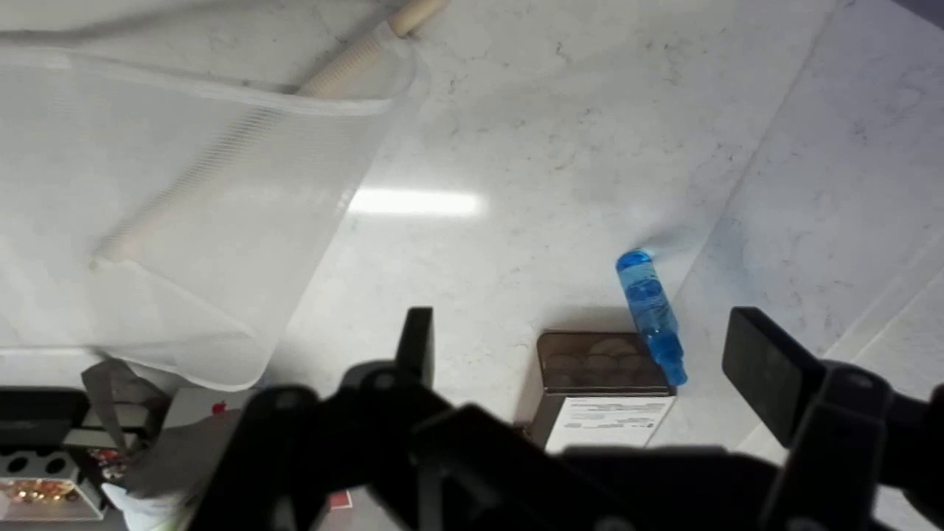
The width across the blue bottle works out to 3.1 cm.
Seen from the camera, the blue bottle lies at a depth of 42.9 cm.
